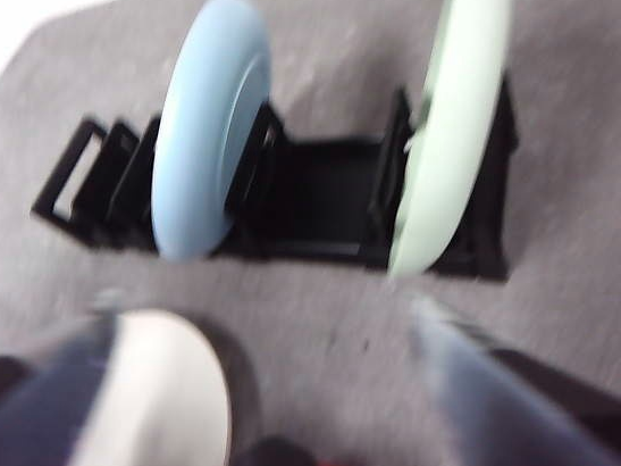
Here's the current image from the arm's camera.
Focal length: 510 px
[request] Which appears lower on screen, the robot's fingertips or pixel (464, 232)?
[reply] the robot's fingertips
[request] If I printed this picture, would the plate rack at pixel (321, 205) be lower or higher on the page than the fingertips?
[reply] higher
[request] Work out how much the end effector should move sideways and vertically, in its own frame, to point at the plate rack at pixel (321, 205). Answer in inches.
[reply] 1.8 right and 3.0 down
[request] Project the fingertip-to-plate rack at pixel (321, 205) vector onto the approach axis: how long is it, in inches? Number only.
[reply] 10.9
